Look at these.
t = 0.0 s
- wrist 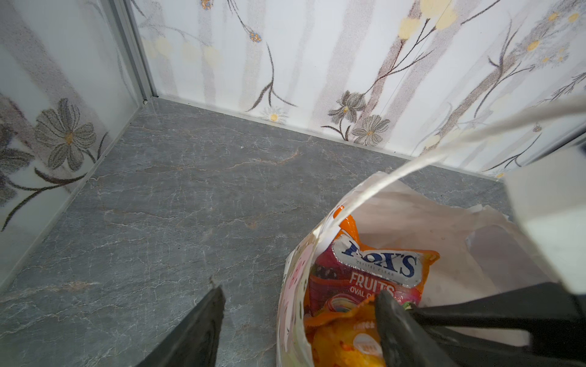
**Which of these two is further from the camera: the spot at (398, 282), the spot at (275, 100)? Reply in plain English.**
the spot at (275, 100)

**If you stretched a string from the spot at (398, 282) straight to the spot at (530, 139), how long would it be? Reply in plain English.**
It's about 792 mm.

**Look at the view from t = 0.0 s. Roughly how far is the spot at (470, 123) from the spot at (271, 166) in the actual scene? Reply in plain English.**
Somewhere around 584 mm.

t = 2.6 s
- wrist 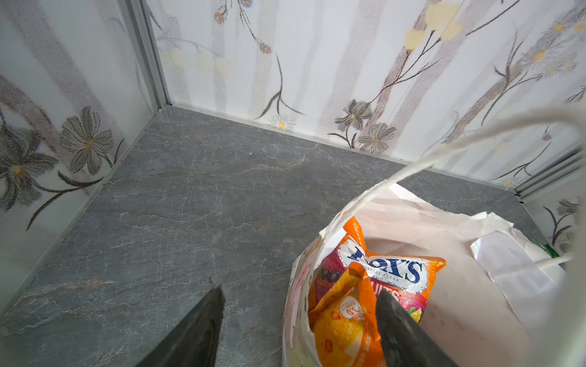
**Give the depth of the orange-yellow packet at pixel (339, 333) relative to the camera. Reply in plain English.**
Looks like 160 mm.

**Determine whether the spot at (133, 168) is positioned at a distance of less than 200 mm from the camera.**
nope

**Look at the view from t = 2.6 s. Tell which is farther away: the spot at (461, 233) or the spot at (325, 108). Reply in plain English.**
The spot at (325, 108) is further away.

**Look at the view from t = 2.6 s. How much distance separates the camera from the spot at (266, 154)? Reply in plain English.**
I'd say 501 mm.

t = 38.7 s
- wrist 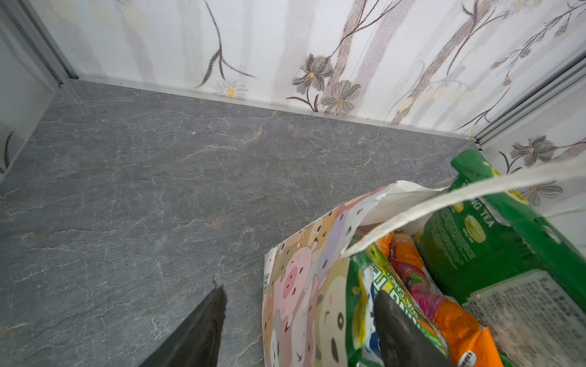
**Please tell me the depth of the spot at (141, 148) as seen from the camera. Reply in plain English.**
About 363 mm from the camera.

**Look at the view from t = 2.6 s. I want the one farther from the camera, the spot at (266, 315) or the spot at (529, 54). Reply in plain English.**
The spot at (529, 54) lies farther out.

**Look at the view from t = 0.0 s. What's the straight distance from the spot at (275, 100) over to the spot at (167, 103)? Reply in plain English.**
It's about 259 mm.

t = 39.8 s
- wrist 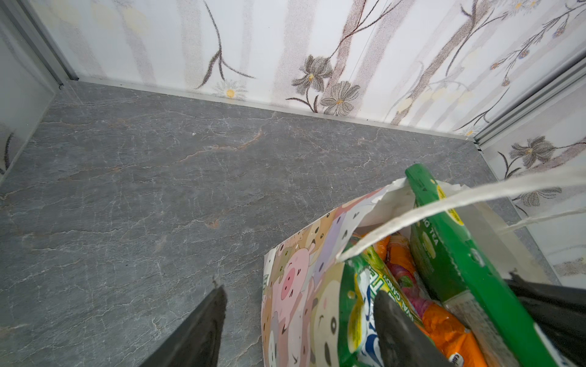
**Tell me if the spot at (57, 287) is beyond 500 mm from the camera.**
nope

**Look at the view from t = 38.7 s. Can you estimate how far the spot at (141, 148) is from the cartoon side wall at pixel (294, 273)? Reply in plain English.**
The distance is about 353 mm.

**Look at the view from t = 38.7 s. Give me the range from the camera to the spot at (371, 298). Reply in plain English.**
Roughly 111 mm from the viewpoint.

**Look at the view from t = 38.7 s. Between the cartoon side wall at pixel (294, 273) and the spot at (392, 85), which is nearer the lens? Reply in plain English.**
Closer: the cartoon side wall at pixel (294, 273)

